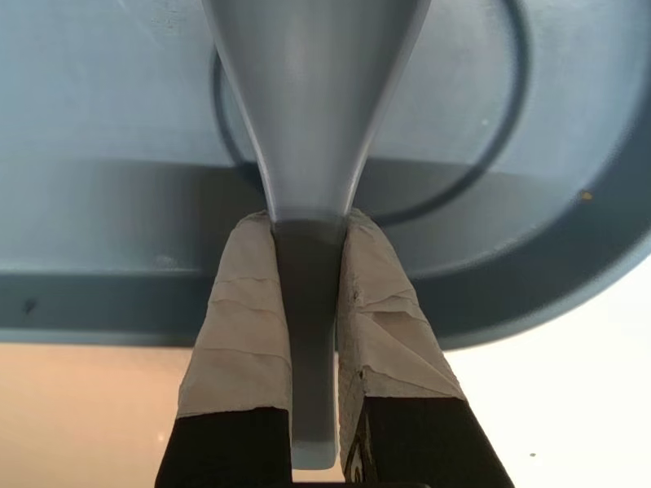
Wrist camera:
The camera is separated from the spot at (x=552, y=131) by 0.13m.
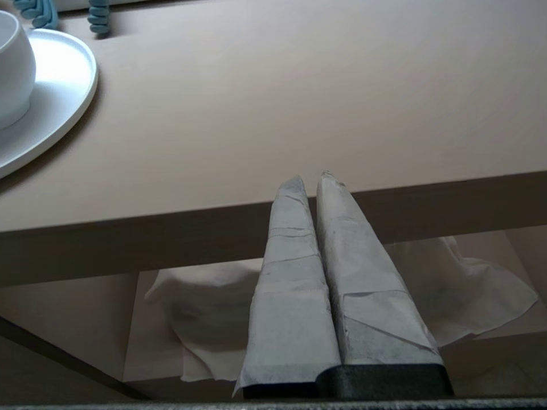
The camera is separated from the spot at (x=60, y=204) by 0.26m.
